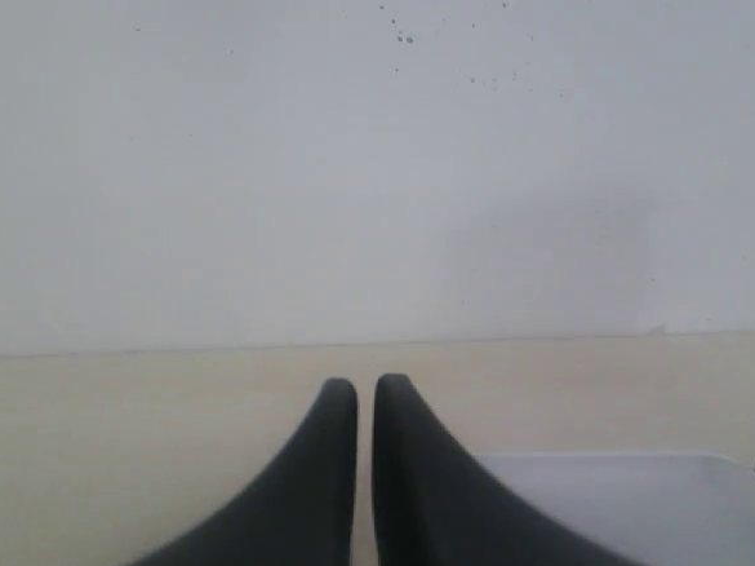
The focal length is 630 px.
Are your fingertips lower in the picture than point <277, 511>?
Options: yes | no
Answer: no
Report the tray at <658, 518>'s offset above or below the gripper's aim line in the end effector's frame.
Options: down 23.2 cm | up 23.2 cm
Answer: down 23.2 cm
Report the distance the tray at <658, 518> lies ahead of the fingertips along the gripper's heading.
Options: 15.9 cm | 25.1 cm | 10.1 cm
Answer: 25.1 cm
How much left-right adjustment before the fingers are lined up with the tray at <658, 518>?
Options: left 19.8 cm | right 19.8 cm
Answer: right 19.8 cm
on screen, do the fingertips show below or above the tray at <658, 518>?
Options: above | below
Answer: above
